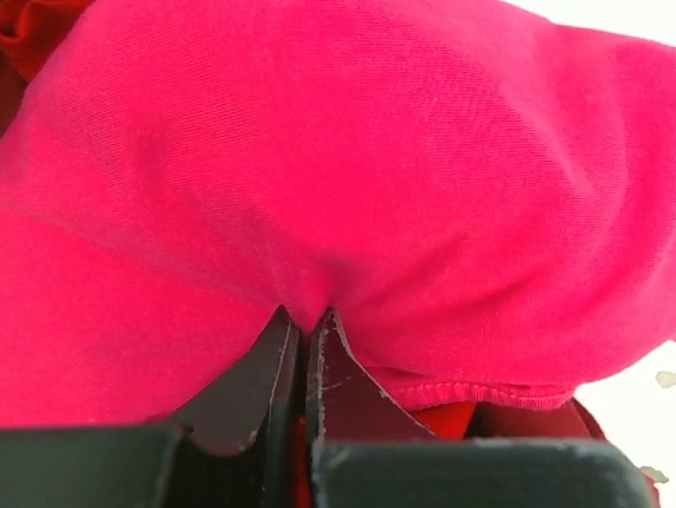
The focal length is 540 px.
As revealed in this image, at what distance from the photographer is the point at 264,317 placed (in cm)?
13.5

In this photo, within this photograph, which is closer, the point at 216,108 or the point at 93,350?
the point at 216,108

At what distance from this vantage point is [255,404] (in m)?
0.082

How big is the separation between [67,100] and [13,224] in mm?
41

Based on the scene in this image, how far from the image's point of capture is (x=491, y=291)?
0.416ft

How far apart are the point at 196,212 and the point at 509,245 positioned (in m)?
0.072

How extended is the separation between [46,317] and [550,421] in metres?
0.138

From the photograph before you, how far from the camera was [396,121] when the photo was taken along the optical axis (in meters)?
0.115

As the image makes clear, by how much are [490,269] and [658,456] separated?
6.94 inches

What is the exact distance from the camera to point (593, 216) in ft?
0.401

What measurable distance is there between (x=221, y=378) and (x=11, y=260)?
0.082m

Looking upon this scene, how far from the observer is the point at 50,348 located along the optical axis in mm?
138

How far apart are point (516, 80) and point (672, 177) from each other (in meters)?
0.049

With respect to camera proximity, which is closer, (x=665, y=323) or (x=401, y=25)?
(x=401, y=25)

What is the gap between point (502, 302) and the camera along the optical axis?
0.128 metres

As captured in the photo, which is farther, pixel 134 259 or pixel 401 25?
pixel 134 259

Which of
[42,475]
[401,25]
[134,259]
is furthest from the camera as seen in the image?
[134,259]

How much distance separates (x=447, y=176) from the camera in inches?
4.59

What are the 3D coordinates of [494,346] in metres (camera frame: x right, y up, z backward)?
(0.038, -0.022, -0.132)

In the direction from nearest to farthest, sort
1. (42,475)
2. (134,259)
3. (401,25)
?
(42,475) → (401,25) → (134,259)

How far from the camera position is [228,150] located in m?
0.116

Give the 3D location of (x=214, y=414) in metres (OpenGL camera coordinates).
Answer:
(-0.018, -0.023, -0.078)

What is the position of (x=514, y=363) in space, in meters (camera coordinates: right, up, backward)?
(0.044, -0.027, -0.134)
